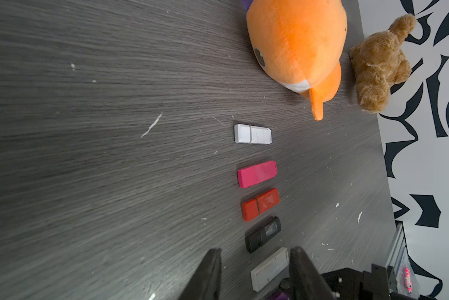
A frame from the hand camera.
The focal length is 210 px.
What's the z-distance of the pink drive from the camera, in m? 0.227 meters.
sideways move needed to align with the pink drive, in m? Right 0.004 meters.
